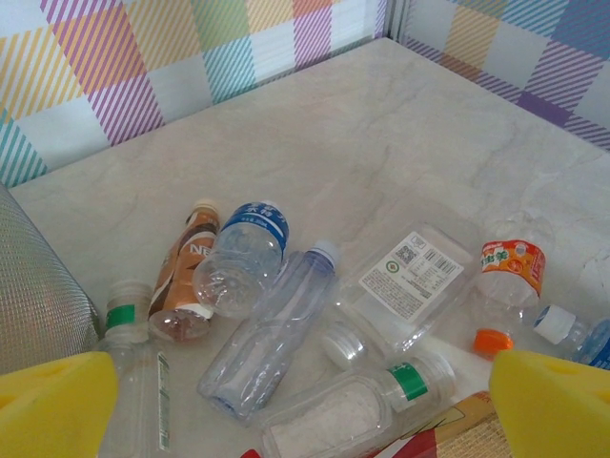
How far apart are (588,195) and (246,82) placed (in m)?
0.532

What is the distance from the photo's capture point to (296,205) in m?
0.468

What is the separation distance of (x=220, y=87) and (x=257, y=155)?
16.7 cm

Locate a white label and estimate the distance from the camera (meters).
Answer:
[410, 277], 0.346 meters

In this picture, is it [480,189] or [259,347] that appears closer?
[259,347]

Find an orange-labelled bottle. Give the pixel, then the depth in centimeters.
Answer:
(510, 267), 34.6 centimeters

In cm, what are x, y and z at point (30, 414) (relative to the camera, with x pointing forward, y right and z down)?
(6.5, -4.7, 3.3)

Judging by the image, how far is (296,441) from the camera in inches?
10.77

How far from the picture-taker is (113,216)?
461 millimetres

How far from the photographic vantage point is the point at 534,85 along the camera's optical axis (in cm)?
63.7

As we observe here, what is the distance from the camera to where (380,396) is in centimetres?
28.2

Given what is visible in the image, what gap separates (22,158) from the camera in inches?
19.18

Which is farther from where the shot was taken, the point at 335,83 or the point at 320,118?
the point at 335,83

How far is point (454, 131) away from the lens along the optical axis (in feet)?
1.832

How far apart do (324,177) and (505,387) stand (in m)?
0.425

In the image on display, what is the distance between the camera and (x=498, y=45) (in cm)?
65.0

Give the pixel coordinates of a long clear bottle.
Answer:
(276, 329)

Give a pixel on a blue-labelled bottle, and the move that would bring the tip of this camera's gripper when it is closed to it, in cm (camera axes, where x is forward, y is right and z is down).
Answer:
(250,243), offset (25.5, -4.7, -2.3)

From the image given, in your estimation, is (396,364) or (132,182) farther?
(132,182)

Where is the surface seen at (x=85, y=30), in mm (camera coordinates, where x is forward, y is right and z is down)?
(446, -258, -241)

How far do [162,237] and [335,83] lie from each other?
0.399m
